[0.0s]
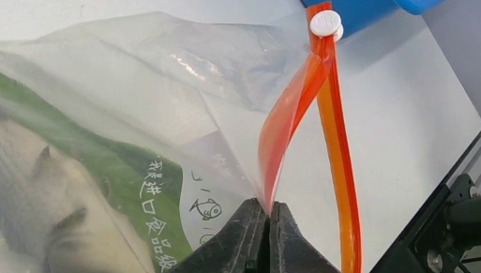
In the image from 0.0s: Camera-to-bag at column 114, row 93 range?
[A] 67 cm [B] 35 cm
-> B
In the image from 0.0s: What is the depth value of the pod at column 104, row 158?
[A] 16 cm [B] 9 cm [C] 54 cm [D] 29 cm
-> D
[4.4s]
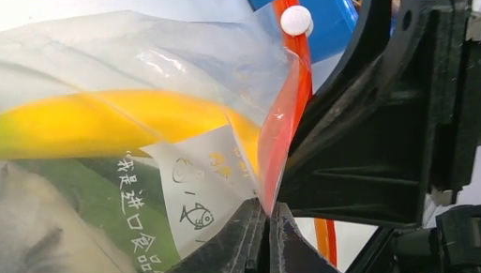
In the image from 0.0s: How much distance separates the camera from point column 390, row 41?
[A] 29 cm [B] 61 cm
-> B
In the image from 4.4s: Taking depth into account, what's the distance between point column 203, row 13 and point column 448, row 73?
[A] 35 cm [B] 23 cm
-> A
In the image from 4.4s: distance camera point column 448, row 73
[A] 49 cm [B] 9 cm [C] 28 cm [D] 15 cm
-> D
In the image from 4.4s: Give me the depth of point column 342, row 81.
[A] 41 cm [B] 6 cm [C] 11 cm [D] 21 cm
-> D
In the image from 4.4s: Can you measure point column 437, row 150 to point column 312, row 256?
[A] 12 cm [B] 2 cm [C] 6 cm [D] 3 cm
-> A
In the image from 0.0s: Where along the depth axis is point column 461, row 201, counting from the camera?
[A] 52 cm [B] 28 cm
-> A
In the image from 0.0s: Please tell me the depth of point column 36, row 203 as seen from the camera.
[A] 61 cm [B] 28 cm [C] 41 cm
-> B
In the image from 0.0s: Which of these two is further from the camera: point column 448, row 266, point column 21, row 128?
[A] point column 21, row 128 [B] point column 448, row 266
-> B
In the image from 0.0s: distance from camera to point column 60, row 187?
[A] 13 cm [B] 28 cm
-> B
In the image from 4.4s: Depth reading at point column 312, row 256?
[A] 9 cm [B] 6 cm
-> A
